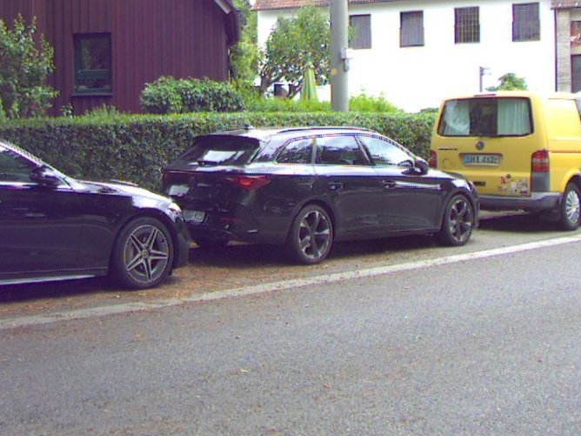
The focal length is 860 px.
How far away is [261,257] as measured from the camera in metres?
9.46

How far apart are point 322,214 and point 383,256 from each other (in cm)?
80

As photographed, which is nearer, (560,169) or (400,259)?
(400,259)

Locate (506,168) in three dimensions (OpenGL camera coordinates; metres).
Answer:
(2.97, 0.72, -13.21)

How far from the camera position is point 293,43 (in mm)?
24347

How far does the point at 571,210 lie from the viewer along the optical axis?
13.8 m

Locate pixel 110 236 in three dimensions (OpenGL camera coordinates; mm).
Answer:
(-1565, -170, -7466)

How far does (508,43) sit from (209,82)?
1593 inches

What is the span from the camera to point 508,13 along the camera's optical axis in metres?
55.3

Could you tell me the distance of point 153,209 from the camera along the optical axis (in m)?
7.93

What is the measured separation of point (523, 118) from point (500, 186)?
0.98 m

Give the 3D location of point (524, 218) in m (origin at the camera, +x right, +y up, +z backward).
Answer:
(3.34, 0.04, -13.94)

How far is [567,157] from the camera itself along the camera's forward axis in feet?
44.5

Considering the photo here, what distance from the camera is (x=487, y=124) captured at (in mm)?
14952

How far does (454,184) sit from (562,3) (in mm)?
44001

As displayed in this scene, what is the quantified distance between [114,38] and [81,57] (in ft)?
3.31

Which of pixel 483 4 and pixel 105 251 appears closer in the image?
pixel 105 251

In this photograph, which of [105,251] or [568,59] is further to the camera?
[568,59]

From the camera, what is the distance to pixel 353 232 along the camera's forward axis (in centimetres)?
1081

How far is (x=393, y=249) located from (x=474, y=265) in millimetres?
1156

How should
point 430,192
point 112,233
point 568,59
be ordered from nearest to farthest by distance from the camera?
point 112,233
point 430,192
point 568,59

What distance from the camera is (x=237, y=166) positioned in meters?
9.03

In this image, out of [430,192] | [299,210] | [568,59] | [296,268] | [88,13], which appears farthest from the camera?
[568,59]
